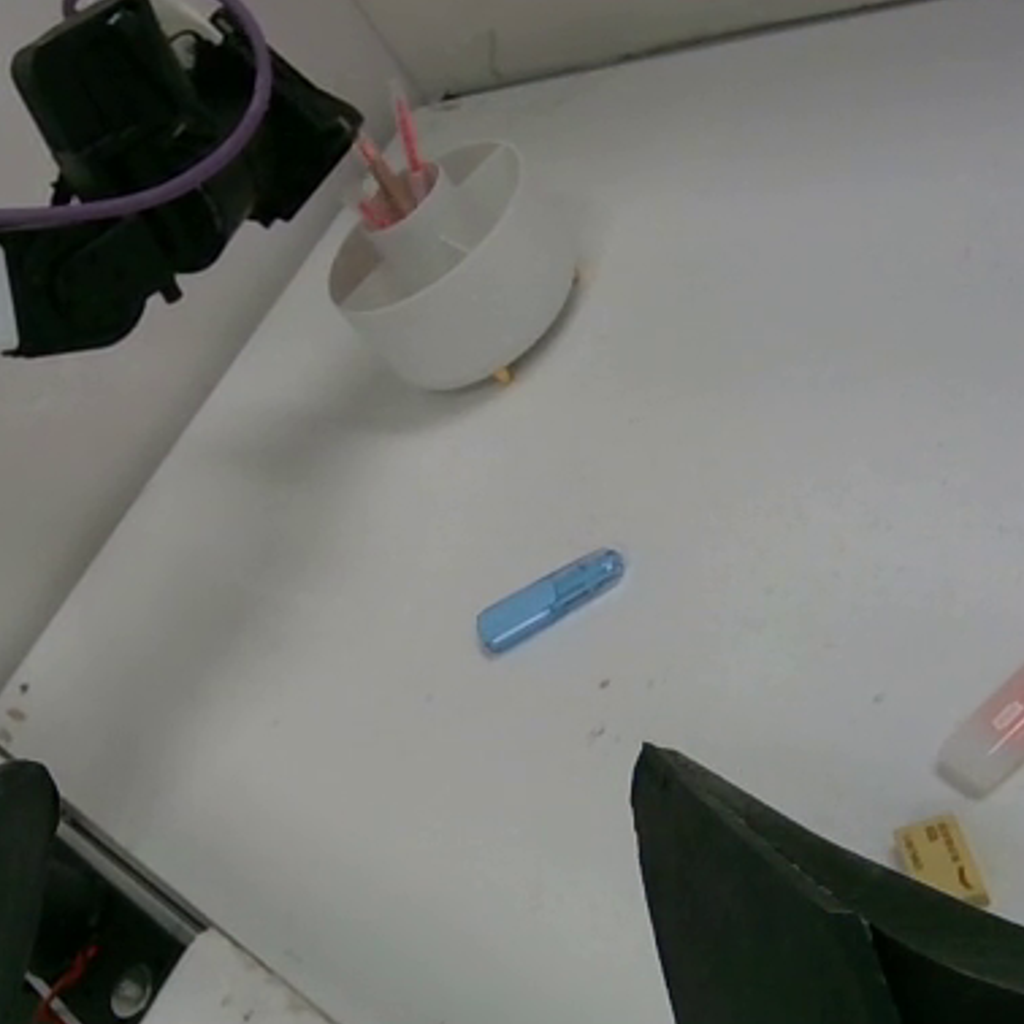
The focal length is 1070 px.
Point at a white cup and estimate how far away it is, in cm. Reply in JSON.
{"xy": [461, 280], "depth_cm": 63.1}
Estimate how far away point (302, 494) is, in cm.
77.3
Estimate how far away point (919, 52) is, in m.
0.634
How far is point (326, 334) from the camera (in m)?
0.876
